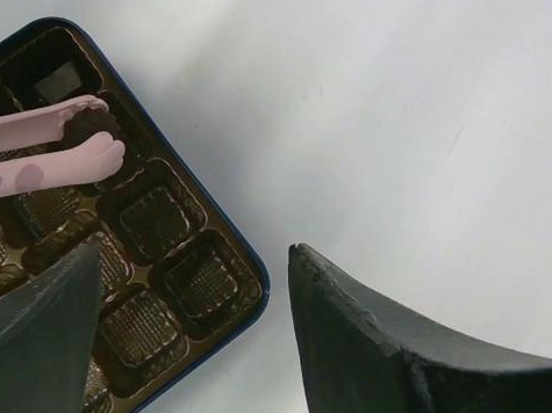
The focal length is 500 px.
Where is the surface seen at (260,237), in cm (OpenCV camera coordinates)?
(-1.0, 1.8, 29.5)

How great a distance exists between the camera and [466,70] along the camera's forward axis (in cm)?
33.6

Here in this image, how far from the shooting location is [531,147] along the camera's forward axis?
33.6cm

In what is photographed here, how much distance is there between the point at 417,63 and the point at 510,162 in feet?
0.274

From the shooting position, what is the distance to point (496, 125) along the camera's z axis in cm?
33.4

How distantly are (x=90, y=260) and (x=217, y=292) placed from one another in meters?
0.128

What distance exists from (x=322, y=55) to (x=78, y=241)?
18.8cm

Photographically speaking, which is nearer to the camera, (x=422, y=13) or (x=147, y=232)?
(x=147, y=232)

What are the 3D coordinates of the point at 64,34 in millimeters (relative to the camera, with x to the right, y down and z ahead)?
(-108, -89, 242)

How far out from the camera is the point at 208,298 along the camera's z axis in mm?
246

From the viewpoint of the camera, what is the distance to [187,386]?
276mm

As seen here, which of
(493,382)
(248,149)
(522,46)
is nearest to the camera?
(493,382)

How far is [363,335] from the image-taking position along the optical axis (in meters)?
0.086

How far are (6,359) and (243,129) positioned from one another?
0.798 ft

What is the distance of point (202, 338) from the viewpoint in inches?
9.17

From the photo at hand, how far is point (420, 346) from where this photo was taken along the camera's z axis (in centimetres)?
7.9

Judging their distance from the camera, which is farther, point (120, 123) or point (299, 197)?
point (299, 197)

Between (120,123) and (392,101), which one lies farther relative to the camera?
(392,101)

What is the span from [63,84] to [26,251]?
0.094 m

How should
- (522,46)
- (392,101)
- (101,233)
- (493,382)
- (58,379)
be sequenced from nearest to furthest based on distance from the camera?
(493,382)
(58,379)
(101,233)
(392,101)
(522,46)

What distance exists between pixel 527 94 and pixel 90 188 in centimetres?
27.5

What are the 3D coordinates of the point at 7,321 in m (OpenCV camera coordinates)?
(-0.047, 0.020, 0.082)

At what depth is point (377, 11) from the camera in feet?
1.087
